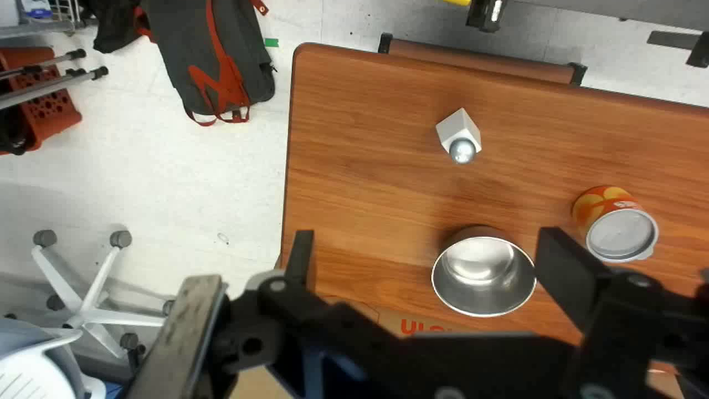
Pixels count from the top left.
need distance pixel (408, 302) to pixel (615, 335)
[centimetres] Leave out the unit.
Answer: 52.2
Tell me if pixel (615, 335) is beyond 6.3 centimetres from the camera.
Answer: Yes
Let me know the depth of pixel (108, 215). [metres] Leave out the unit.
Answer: 1.718
